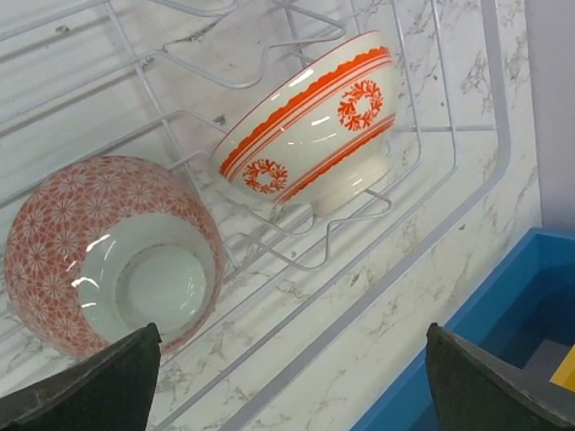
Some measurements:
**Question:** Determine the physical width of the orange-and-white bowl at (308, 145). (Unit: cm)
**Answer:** 9.2 cm

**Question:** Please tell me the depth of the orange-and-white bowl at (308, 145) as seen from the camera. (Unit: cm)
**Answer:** 21.4 cm

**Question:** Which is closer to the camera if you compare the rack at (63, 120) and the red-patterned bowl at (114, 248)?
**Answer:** the red-patterned bowl

